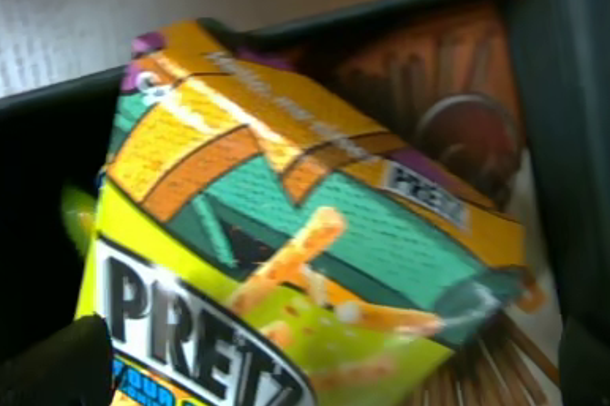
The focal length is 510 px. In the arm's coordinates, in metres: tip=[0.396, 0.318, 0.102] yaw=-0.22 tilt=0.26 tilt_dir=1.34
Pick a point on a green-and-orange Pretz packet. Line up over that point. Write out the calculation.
Green-and-orange Pretz packet: at (304, 263)
Where the gripper would land: (328, 338)
Gap right in the picture: about -0.004 m
Gap up in the picture: about 0.015 m
Picture right, in the arm's axes = (cos(yaw), sin(yaw)) = (cos(-0.22), sin(-0.22)) = (0.976, -0.218)
Picture up, in the arm's axes = (-sin(yaw), cos(yaw)) = (0.218, 0.976)
Move = gap right * picture right + gap up * picture up = -0.004 * (0.976, -0.218) + 0.015 * (0.218, 0.976) = (-0.001, 0.016) m
New position = tip + move = (0.396, 0.318) + (-0.001, 0.016) = (0.395, 0.334) m
Length of the move = sqrt((-0.001)^2 + 0.016^2) = 0.016 m
Lined up already (within 0.02 m)? 0.016 < 0.02, so yes
